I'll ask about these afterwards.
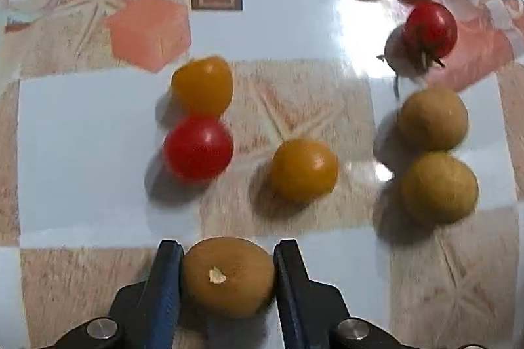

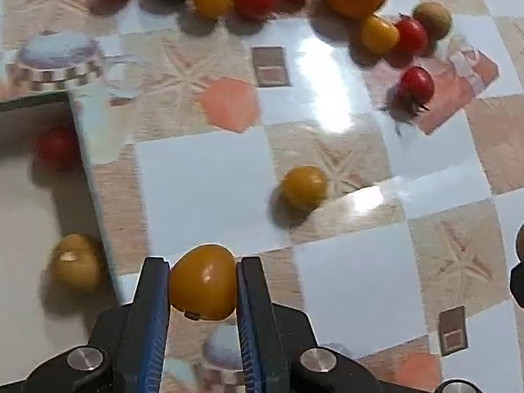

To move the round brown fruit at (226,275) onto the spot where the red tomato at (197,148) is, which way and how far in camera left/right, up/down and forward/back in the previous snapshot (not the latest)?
left 0.009 metres, up 0.034 metres, forward 0.015 metres
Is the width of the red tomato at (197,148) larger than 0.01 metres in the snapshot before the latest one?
yes
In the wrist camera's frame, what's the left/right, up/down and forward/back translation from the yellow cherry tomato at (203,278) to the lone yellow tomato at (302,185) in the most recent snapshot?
right 0.047 metres, up 0.016 metres, forward 0.099 metres
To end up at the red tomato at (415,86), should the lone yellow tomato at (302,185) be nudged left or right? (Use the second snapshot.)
right
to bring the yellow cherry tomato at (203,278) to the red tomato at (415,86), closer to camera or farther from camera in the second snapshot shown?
farther
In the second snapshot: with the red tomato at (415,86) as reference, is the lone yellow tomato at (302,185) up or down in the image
down
